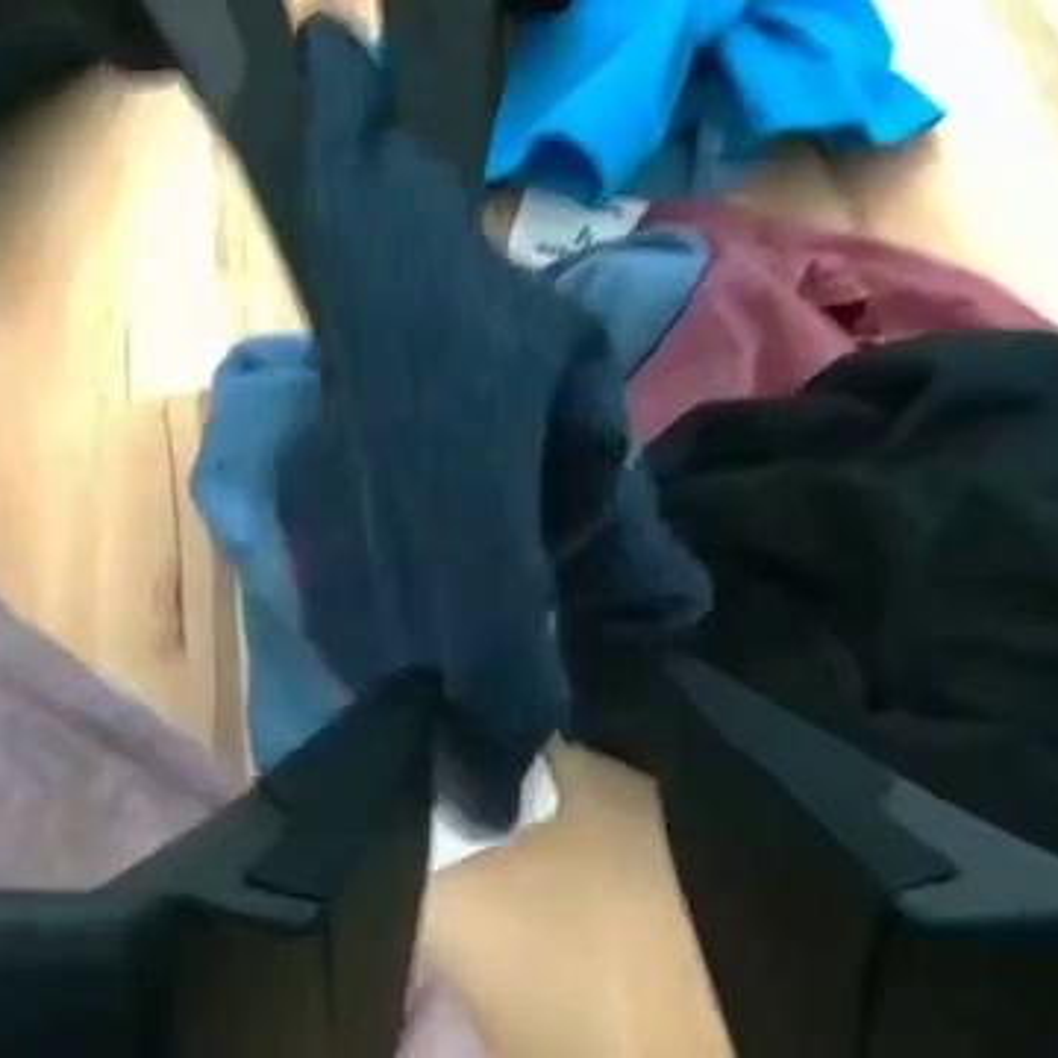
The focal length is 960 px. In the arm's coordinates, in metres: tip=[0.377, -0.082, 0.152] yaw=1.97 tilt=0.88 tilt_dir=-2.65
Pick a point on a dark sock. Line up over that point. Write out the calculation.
Dark sock: pixel (433, 442)
Spot straight below the gripper: (557, 704)
Error right in the picture ≈ -0.012 m
Error up in the picture ≈ 0.023 m
Picture right, in the arm's axes = (cos(yaw), sin(yaw)) = (cos(1.97), sin(1.97)) = (-0.389, 0.921)
Picture up, in the arm's axes = (-sin(yaw), cos(yaw)) = (-0.921, -0.389)
Move = error right × picture right + error up × picture up = -0.012 × (-0.389, 0.921) + 0.023 × (-0.921, -0.389) = (-0.017, -0.020) m
New position = tip + move = (0.377, -0.082) + (-0.017, -0.020) = (0.360, -0.102) m
Length of the move = √((-0.017)² + (-0.020)²) = 0.026 m
Already lined up (within 0.02 m)? 0.026 ≥ 0.02, so no
